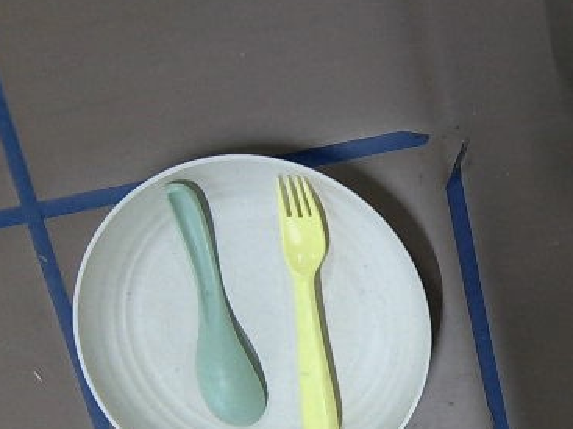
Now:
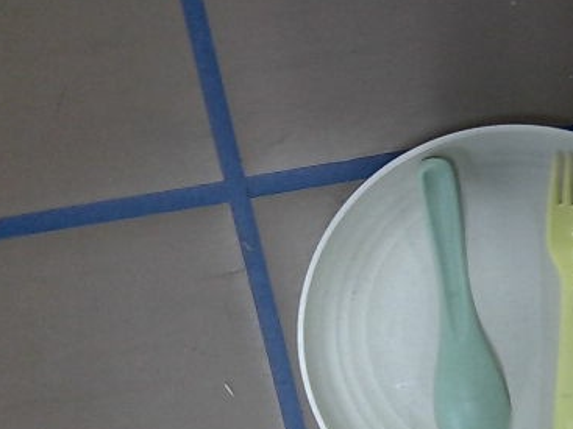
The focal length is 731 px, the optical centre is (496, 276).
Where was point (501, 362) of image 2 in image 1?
[260, 348]
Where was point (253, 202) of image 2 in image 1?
[46, 222]
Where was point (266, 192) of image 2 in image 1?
[56, 214]
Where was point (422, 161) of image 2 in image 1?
[165, 186]
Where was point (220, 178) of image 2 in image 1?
[18, 204]
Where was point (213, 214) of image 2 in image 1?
[14, 233]
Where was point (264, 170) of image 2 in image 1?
[53, 196]
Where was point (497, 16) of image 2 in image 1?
[226, 68]
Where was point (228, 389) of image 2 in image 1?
[38, 375]
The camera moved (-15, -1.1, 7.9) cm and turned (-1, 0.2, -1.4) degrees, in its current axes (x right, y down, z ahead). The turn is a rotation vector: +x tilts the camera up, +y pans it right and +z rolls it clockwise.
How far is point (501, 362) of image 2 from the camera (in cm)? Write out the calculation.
Same point in image 1: (260, 348)
Lens distortion: small
Corrected for the turn = (260, 348) rotated by (1, -0.2, 1.4) degrees = (256, 329)
Disparity in x = 256 - 501 = -245 px
Pixels from centre = 256 - 496 = -240 px
Depth = (focal length × move right - pixels from centre × move ahead) / disparity = (731 × (-15) - (-240) × 7.9) / (-245) = (-10965 - (-1896)) / (-245) = -9069 / (-245) = 37.0 cm
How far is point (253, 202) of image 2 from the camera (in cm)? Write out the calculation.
Same point in image 1: (46, 222)
Lens distortion: small
Corrected for the turn = (46, 222) rotated by (1, -0.2, 1.4) degrees = (43, 198)
Disparity in x = 43 - 253 = -210 px
Pixels from centre = 43 - 496 = -453 px
Depth = (focal length × move right - pixels from centre × move ahead) / disparity = (731 × (-15) - (-453) × 7.9) / (-210) = (-10965 - (-3578.7)) / (-210) = -7386.3 / (-210) = 35.2 cm
